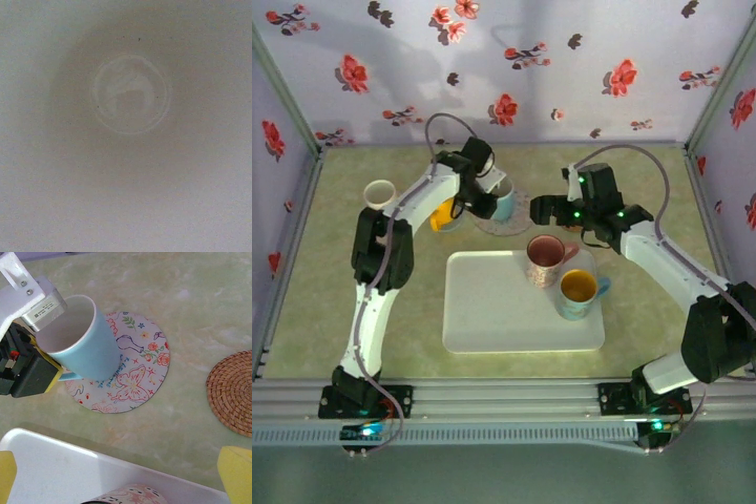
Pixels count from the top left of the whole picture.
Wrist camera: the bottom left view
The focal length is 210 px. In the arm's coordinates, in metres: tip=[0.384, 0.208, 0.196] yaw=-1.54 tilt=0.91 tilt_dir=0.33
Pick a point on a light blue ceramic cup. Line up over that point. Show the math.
Light blue ceramic cup: at (82, 341)
Going straight down, the gripper lands at: (170, 463)
Error right in the image ~ -0.059 m
Error up in the image ~ 0.119 m
Image right, in the arm's axes = (cos(yaw), sin(yaw)) = (cos(-1.54), sin(-1.54)) = (0.031, -1.000)
Image up, in the arm's axes = (-sin(yaw), cos(yaw)) = (1.000, 0.031)
Move = error right * image right + error up * image up = -0.059 * (0.031, -1.000) + 0.119 * (1.000, 0.031) = (0.117, 0.063) m
Goal = tip + move = (0.384, 0.208) + (0.117, 0.063) = (0.501, 0.271) m
Length of the move = sqrt(0.117**2 + 0.063**2) = 0.133 m
Lined up to begin with (within 0.02 m)? 0.133 >= 0.02, so no
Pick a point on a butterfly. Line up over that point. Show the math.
Butterfly: at (137, 373)
Going straight down, the gripper lands at: (170, 463)
Error right in the image ~ -0.029 m
Error up in the image ~ 0.124 m
Image right, in the arm's axes = (cos(yaw), sin(yaw)) = (cos(-1.54), sin(-1.54)) = (0.031, -1.000)
Image up, in the arm's axes = (-sin(yaw), cos(yaw)) = (1.000, 0.031)
Move = error right * image right + error up * image up = -0.029 * (0.031, -1.000) + 0.124 * (1.000, 0.031) = (0.123, 0.033) m
Goal = tip + move = (0.384, 0.208) + (0.123, 0.033) = (0.507, 0.241) m
Length of the move = sqrt(0.123**2 + 0.033**2) = 0.127 m
Lined up to begin with (within 0.02 m)? 0.127 >= 0.02, so no
